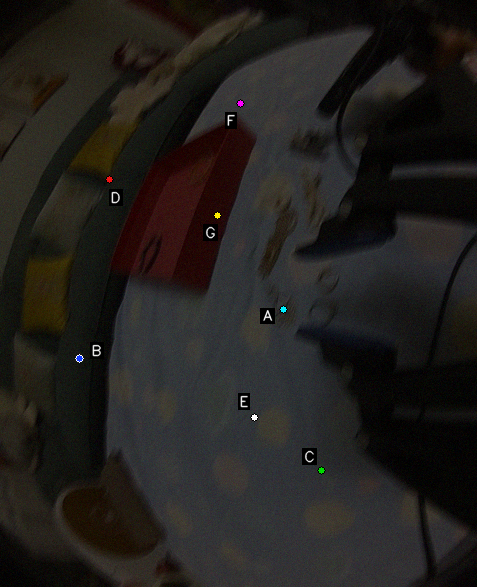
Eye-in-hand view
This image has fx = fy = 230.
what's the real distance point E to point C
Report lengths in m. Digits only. 0.077
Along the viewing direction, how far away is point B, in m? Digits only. 0.709
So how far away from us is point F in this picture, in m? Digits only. 0.358
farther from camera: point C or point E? point E
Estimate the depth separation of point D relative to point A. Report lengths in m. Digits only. 0.811
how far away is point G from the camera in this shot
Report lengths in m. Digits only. 0.251
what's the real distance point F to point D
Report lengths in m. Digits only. 1.032
